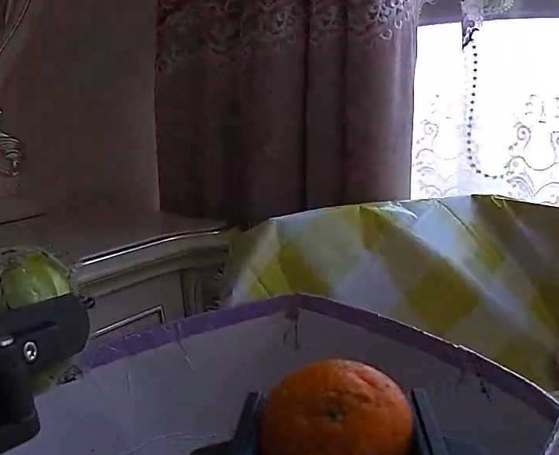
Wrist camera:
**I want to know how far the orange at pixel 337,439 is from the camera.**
Roughly 0.090 meters

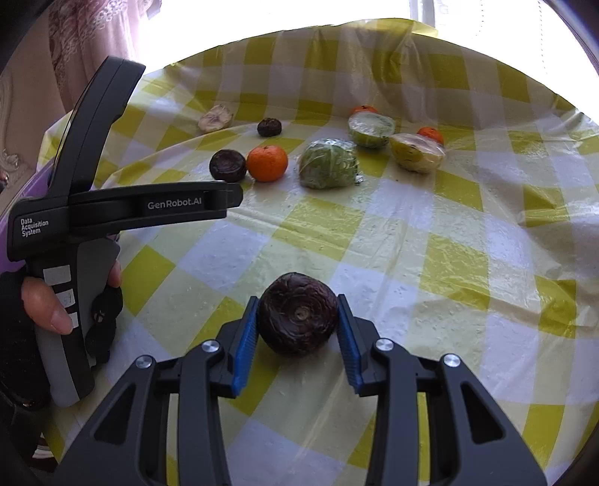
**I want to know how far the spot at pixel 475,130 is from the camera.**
Roughly 0.228 meters

